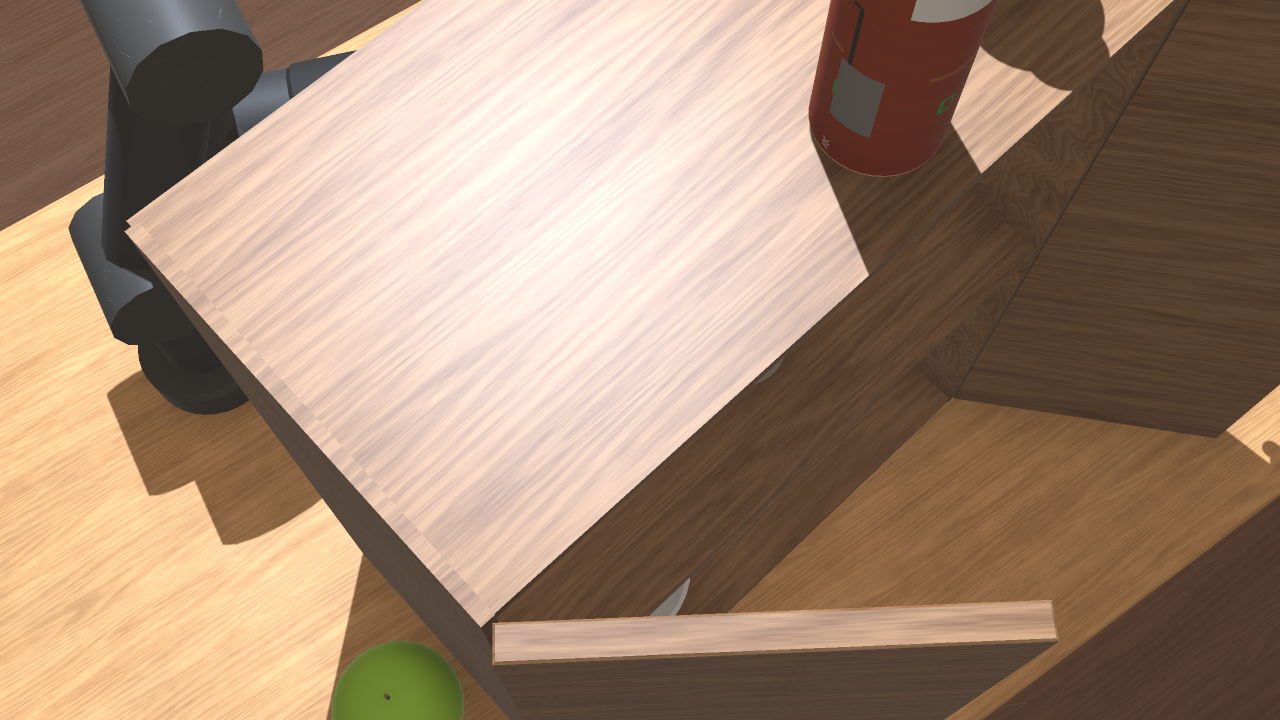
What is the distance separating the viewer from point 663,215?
1.707ft

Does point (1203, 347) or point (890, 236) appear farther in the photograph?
point (1203, 347)

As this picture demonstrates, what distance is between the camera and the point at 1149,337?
0.86 meters

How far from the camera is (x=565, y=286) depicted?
509mm

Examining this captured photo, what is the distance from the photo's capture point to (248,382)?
565 millimetres

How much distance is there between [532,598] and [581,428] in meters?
0.24

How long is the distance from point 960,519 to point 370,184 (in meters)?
0.58

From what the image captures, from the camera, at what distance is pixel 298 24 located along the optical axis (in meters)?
1.92

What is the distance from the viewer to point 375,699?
0.85 metres

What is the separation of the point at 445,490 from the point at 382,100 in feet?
0.53

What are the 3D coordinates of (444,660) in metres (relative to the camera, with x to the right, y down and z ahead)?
(-0.125, 0.192, 0.890)

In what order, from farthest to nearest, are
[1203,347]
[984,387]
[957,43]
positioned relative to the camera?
[984,387], [1203,347], [957,43]

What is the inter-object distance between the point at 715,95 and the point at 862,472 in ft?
1.62

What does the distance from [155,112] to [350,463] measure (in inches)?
12.09

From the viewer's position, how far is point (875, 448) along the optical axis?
0.99 metres

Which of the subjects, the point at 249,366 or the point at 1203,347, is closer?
the point at 249,366

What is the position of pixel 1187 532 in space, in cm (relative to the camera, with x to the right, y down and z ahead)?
(38.3, 12.1, 97.1)

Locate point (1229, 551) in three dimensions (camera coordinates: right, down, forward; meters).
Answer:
(0.695, 0.226, 1.639)

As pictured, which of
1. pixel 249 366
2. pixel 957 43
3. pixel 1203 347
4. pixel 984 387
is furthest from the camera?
pixel 984 387

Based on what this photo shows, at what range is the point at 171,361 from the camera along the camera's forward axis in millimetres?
967

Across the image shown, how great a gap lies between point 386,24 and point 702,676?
778mm

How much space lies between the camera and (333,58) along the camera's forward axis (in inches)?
35.03
